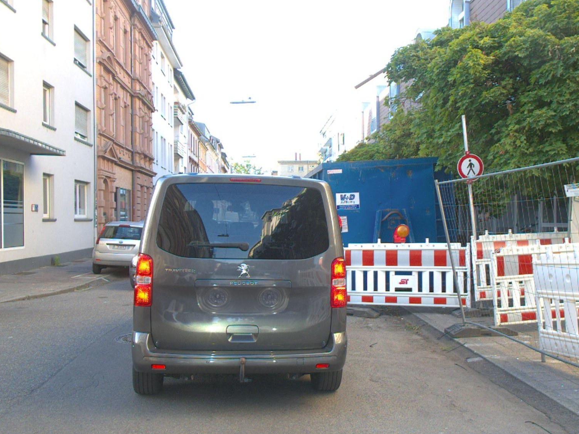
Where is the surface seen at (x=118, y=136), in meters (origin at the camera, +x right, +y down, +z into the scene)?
(-8.38, -3.75, 30.40)

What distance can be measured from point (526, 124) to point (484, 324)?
313 centimetres

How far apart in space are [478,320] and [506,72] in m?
3.83

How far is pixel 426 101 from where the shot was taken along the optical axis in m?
11.8

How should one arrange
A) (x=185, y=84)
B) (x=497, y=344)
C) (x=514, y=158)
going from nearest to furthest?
(x=497, y=344) → (x=514, y=158) → (x=185, y=84)

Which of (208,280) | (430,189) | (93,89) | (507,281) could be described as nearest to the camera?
(208,280)

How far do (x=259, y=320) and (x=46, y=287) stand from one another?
1080cm

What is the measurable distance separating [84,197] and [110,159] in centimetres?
272

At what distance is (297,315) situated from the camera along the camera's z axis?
499 cm

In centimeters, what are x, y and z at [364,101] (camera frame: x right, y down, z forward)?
(723, -1053, 5905)

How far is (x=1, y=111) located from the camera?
16.6 metres

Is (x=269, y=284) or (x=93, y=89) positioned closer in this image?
(x=269, y=284)

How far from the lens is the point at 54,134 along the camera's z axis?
68.2 ft

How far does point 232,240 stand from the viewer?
501 centimetres

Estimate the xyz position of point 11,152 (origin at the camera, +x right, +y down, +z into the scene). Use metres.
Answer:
(-7.66, -1.71, 17.22)

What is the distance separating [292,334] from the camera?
5.03 metres

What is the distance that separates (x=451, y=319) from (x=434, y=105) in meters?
4.09

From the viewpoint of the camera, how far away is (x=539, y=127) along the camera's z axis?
8856 mm

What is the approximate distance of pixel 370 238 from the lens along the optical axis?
11.6 metres

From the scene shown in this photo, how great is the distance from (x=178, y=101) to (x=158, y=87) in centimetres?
1225

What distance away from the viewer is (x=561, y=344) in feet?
20.5

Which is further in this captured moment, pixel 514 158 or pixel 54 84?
pixel 54 84

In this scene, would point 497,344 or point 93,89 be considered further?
point 93,89
